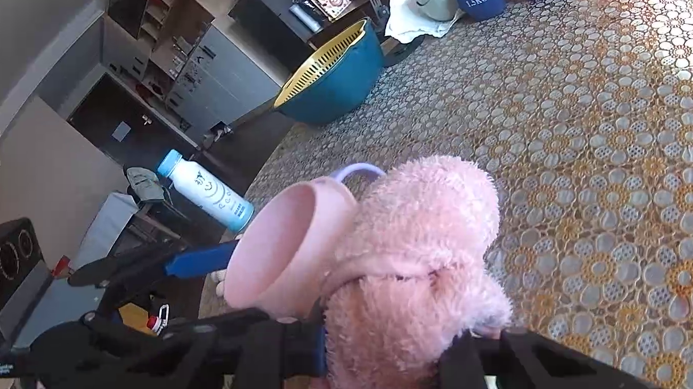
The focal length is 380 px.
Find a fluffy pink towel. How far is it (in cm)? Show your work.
Pixel: (407, 285)
Edge pixels: (330, 272), (511, 306)
Span in the image = √((511 - 330)² + (306 - 272)²) = 184 px
Real span ≈ 5.1 cm
Distance = focal length · real span / span in the image = 380 · 5.1 / 184 = 10.5 cm
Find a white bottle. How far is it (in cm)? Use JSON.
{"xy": [191, 179], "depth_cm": 49.7}
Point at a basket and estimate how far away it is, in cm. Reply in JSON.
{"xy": [338, 76], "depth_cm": 46.4}
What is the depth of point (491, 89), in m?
0.32
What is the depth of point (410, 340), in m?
0.09
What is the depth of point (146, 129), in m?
4.25
